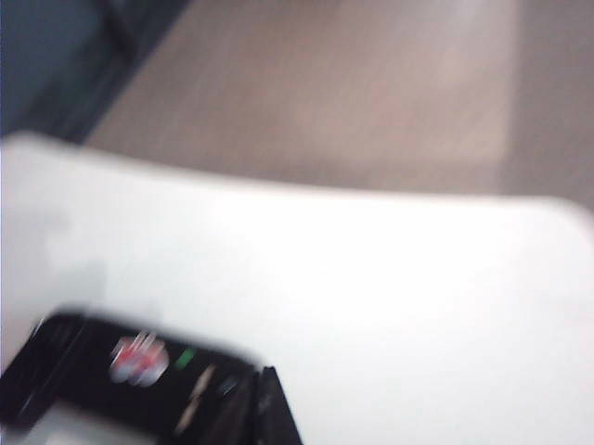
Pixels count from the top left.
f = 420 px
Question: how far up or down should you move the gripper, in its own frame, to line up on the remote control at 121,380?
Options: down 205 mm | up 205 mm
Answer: down 205 mm

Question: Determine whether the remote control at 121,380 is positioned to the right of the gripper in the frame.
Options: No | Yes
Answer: No

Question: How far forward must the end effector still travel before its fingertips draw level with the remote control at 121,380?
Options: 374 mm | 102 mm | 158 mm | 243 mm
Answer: 158 mm

